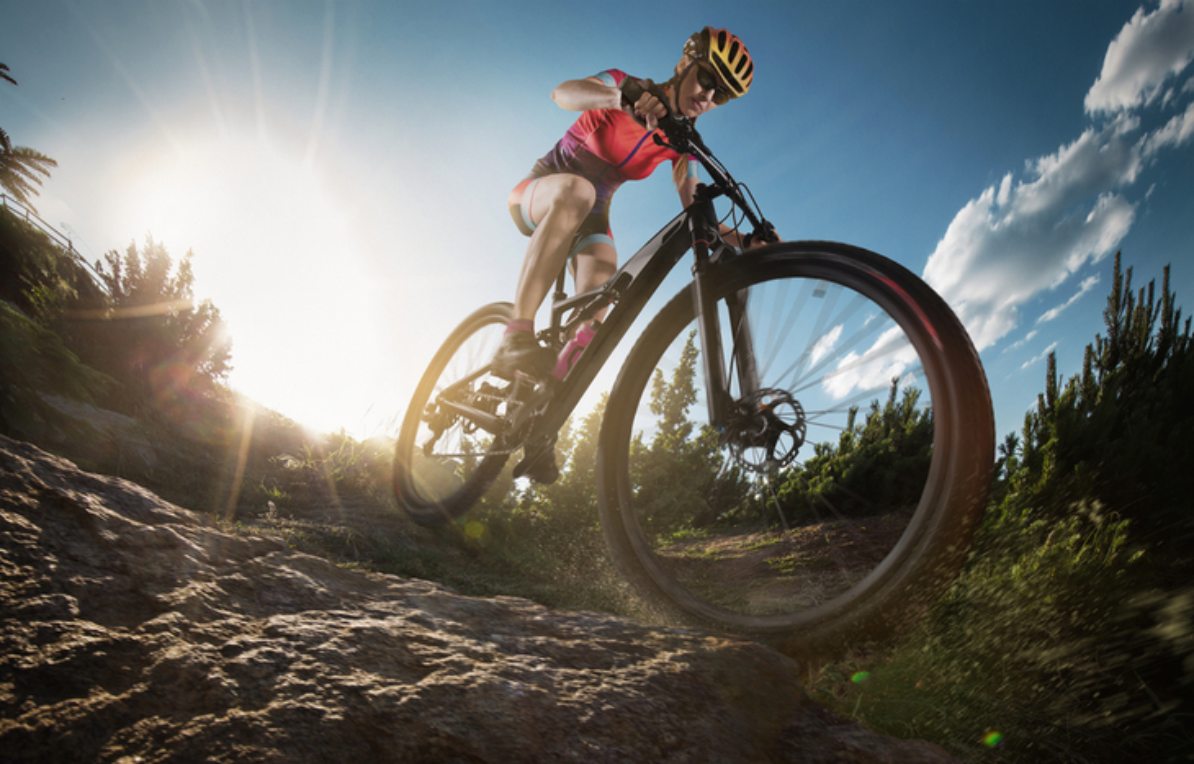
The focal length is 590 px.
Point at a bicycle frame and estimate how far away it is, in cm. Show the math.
Location: (637, 298)
Edge pixels: (519, 445), (745, 197)
Span in the image = sqrt((745 - 519)^2 + (445 - 197)^2) = 336 px
True span ≈ 79.3 cm
Distance = focal length * true span / span in the image = 590 * 79.3 / 336 = 139.2 cm
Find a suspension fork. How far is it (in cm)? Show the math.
Location: (709, 308)
Edge pixels: (699, 187), (718, 429)
Span in the image = sqrt((718 - 699)^2 + (429 - 187)^2) = 243 px
True span ≈ 48.5 cm
Distance = focal length * true span / span in the image = 590 * 48.5 / 243 = 117.8 cm
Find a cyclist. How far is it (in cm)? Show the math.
Location: (594, 180)
Edge pixels: (516, 475), (709, 26)
Span in the image = sqrt((709 - 516)^2 + (475 - 26)^2) = 489 px
True span ≈ 134.3 cm
Distance = focal length * true span / span in the image = 590 * 134.3 / 489 = 162.0 cm
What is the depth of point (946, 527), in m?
0.773
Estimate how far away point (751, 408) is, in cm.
111.6
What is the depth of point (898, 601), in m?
0.792
